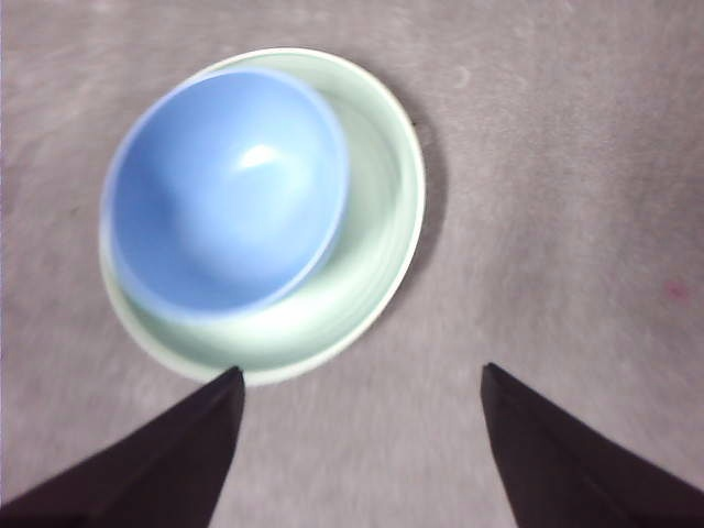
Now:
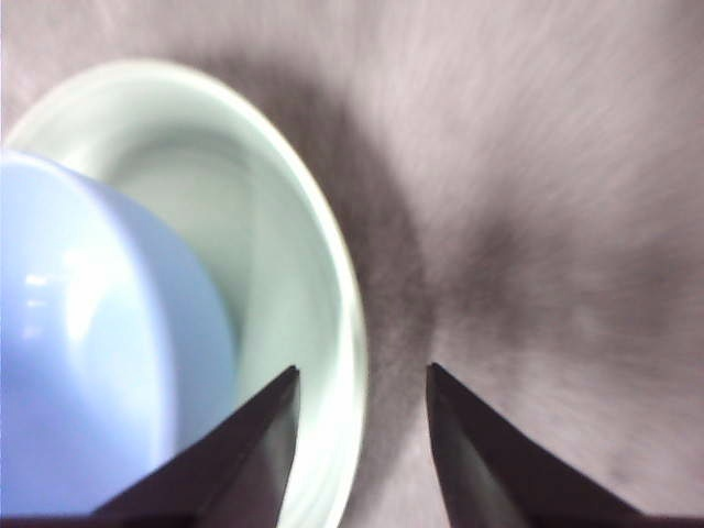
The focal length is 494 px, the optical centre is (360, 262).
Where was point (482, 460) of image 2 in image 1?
on the gripper
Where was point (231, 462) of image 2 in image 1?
on the gripper
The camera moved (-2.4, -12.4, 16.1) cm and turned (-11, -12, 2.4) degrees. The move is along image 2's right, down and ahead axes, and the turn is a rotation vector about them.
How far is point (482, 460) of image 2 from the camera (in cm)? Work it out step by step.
Match in image 1: it moves with the camera, so can't triangulate
Depth ~ 8.0 cm
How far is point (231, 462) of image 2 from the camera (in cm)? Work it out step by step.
Match in image 1: it moves with the camera, so can't triangulate
Depth ~ 7.9 cm
